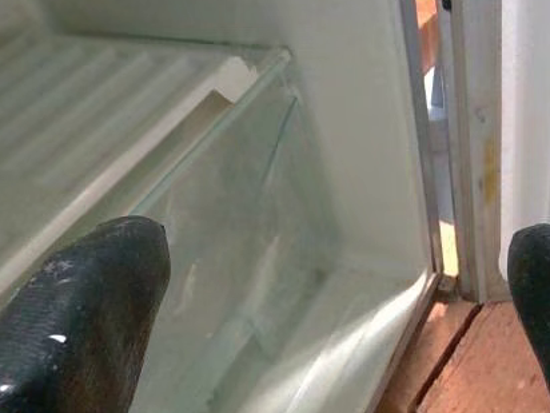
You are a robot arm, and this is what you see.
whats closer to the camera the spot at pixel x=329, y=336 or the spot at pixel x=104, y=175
spot at pixel x=104, y=175
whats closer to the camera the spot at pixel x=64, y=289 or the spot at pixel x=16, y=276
spot at pixel x=64, y=289
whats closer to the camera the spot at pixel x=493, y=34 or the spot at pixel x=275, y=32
spot at pixel x=493, y=34
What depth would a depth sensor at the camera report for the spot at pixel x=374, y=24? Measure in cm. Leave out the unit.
33.3
